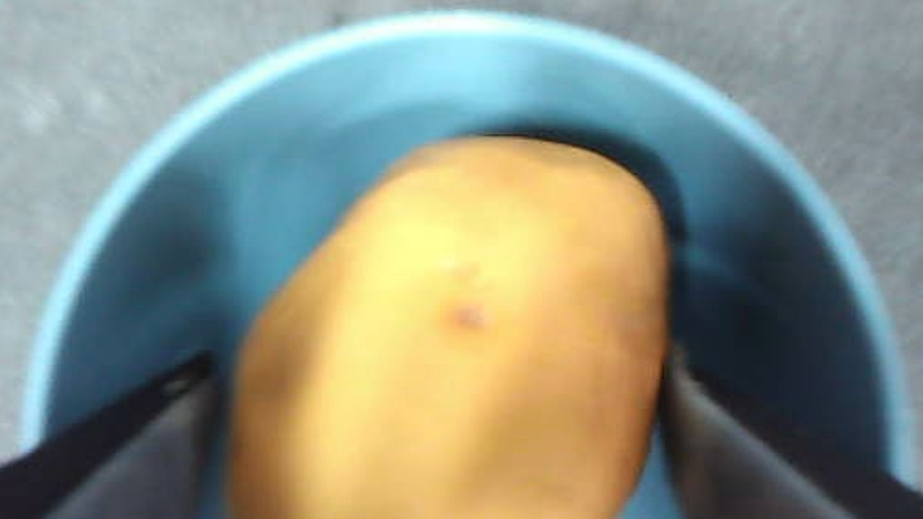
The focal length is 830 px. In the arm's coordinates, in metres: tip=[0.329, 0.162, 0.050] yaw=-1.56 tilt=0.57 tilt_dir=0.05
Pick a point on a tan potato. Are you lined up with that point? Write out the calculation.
Tan potato: pixel (462, 330)
Where the gripper would land: (438, 374)
Offset right in the image ≈ 0.003 m
Offset up in the image ≈ 0.005 m
Image right, in the arm's axes = (cos(yaw), sin(yaw)) = (cos(-1.56), sin(-1.56)) = (0.011, -1.000)
Image up, in the arm's axes = (-sin(yaw), cos(yaw)) = (1.000, 0.011)
Move = offset right * image right + offset up * image up = 0.003 * (0.011, -1.000) + 0.005 * (1.000, 0.011) = (0.005, -0.003) m
Goal = tip + move = (0.329, 0.162) + (0.005, -0.003) = (0.334, 0.159) m
Length of the move = sqrt(0.005^2 + (-0.003)^2) = 0.006 m
Lined up (within 0.02 m)? 0.006 < 0.02, so yes
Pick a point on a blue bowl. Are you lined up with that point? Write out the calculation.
Blue bowl: pixel (390, 89)
Where the gripper would land: (438, 374)
Offset right in the image ≈ -0.009 m
Offset up in the image ≈ 0.046 m
Image right, in the arm's axes = (cos(yaw), sin(yaw)) = (cos(-1.56), sin(-1.56)) = (0.011, -1.000)
Image up, in the arm's axes = (-sin(yaw), cos(yaw)) = (1.000, 0.011)
Move = offset right * image right + offset up * image up = -0.009 * (0.011, -1.000) + 0.046 * (1.000, 0.011) = (0.046, 0.010) m
Goal = tip + move = (0.329, 0.162) + (0.046, 0.010) = (0.375, 0.172) m
Length of the move = sqrt(0.046^2 + 0.010^2) = 0.047 m
Lined up (within 0.02 m)? 0.047 >= 0.02, so no
